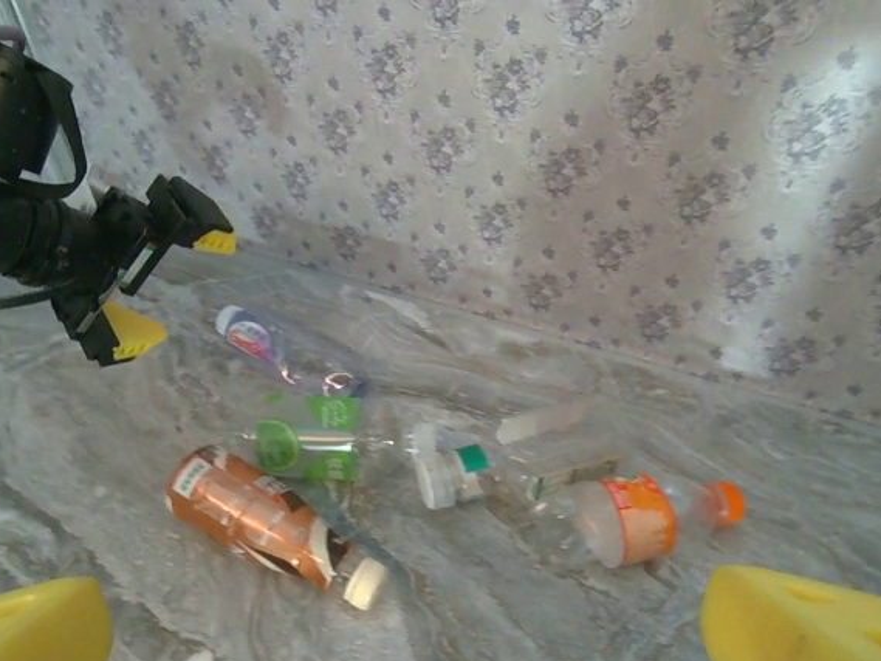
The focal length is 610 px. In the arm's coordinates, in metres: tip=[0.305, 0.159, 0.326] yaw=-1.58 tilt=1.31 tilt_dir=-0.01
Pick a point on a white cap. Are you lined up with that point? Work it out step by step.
White cap: pixel (367, 579)
Spot straight below the gripper: below the image
Error right in the image ≈ -0.026 m
Error up in the image ≈ 0.166 m
Image right, in the arm's axes = (cos(yaw), sin(yaw)) = (cos(-1.58), sin(-1.58)) = (-0.009, -1.000)
Image up, in the arm's axes = (-sin(yaw), cos(yaw)) = (1.000, -0.009)
Move = error right · image right + error up · image up = -0.026 · (-0.009, -1.000) + 0.166 · (1.000, -0.009) = (0.166, 0.025) m
Target = tip + move = (0.305, 0.159) + (0.166, 0.025) = (0.471, 0.184) m
Distance to move = √(0.166² + 0.025²) = 0.168 m
Lined up (within 0.02 m)? 0.168 ≥ 0.02, so no
